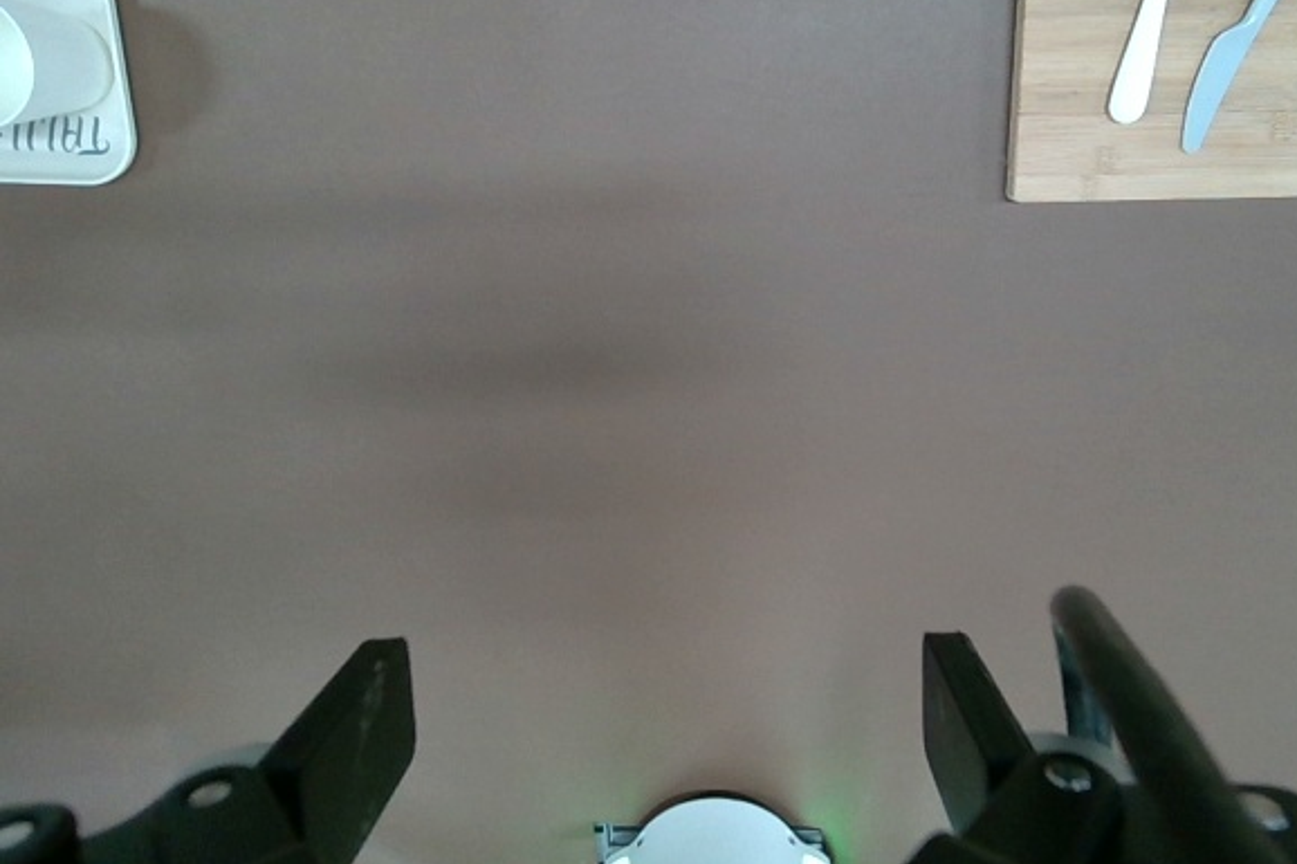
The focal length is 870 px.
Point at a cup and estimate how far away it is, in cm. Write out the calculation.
Location: (57, 70)
Endpoints: (56, 12), (56, 115)
Size in pixels = 115 - 12 = 103 px
Actual size ≈ 6.0 cm
Distance = focal length × actual size / size in pixels = 870 × 6.0 / 103 = 50.7 cm
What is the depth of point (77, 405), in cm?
60.7
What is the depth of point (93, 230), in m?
0.572
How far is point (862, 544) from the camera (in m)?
0.636
